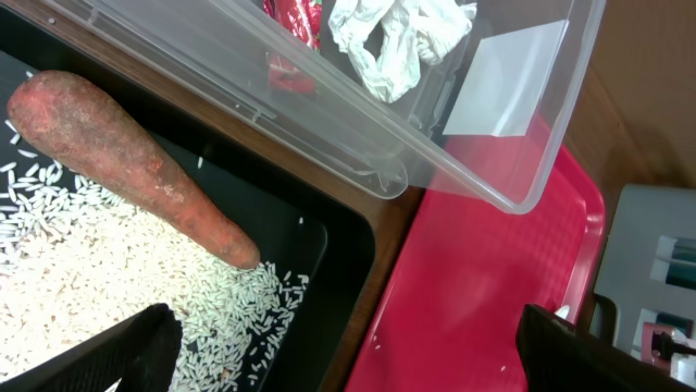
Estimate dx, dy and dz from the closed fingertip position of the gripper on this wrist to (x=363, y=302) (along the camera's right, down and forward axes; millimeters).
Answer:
(12, 43, 164)

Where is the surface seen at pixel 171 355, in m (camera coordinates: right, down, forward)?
(-0.047, 0.042, 0.092)

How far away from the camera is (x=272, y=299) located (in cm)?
21.9

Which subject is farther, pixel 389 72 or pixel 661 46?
pixel 661 46

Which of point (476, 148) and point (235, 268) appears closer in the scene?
point (235, 268)

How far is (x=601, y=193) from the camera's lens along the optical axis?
46.2 cm

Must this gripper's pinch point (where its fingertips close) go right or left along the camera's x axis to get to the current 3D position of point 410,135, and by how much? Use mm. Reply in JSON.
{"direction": "right", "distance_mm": 25}

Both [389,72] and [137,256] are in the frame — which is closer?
[137,256]

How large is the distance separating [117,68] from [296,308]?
16.6 centimetres

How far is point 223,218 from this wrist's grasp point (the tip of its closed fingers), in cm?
11.1

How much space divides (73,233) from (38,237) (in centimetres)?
1.2

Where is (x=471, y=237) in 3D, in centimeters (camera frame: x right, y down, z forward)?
(11.1, 3.7, 31.8)

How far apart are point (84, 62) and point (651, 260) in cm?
58.8

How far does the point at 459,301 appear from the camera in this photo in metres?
0.32

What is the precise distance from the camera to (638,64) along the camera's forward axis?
39.1 centimetres

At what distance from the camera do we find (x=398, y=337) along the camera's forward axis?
280 mm

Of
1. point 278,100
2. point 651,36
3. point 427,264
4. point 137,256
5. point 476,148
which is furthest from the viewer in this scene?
point 651,36

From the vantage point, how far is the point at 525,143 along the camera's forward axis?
199 mm

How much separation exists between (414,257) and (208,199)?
0.17 metres

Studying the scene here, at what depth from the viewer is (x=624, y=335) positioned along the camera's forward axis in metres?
0.43

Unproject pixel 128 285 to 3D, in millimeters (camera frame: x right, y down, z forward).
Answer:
(-109, 44, 174)

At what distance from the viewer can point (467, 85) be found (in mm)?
254

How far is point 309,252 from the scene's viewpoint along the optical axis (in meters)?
0.23

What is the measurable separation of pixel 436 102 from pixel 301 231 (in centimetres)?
14.1

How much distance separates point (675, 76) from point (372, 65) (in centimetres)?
38.7

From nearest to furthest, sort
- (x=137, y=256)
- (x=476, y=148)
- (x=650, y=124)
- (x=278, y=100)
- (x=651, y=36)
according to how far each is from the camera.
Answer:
(x=137, y=256)
(x=278, y=100)
(x=476, y=148)
(x=651, y=36)
(x=650, y=124)

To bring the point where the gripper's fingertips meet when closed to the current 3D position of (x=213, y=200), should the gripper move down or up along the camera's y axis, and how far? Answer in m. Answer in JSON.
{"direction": "up", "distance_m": 0.032}
